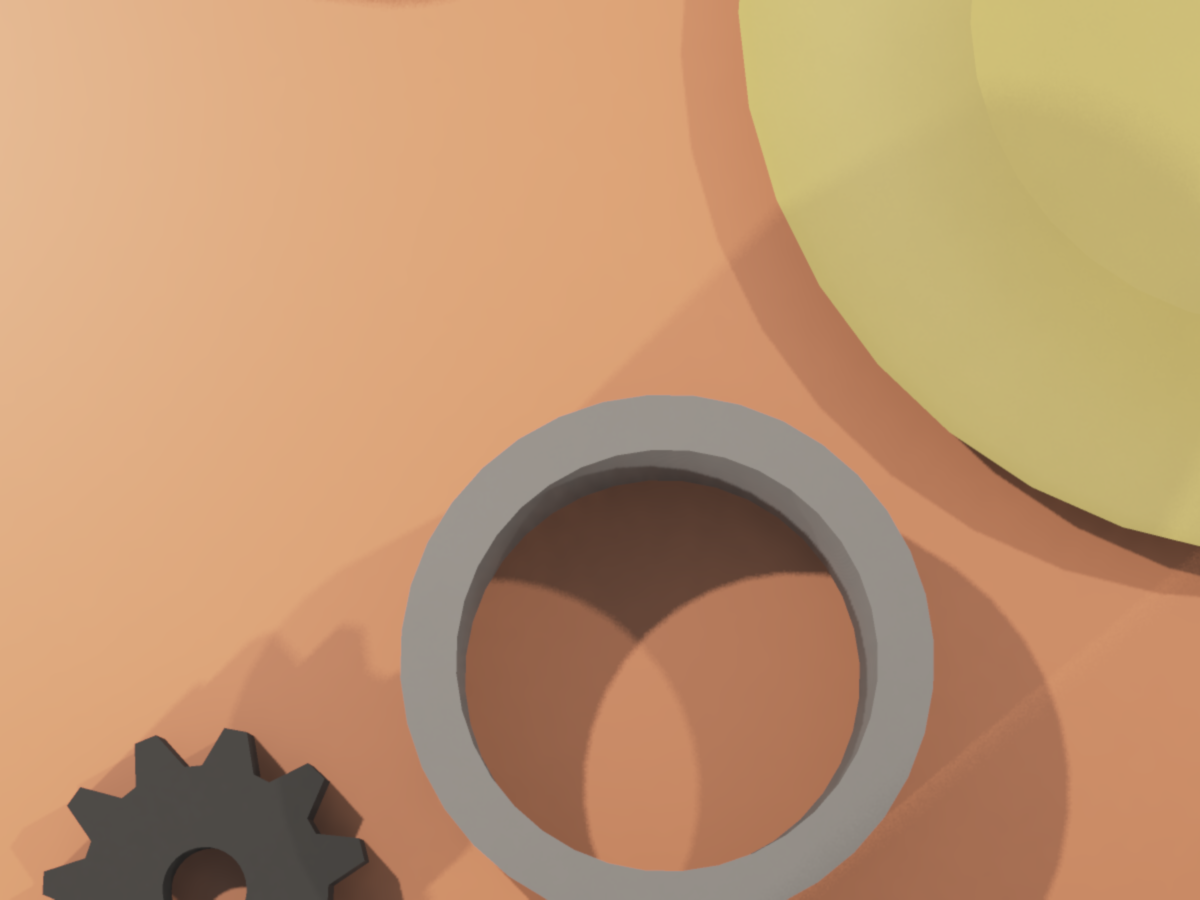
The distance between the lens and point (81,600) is 733 millimeters.
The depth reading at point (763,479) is 696 millimeters.
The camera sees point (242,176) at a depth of 744 millimeters.
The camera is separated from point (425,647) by 684 millimeters.
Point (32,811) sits 728 millimeters from the camera.
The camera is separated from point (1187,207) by 739 millimeters.
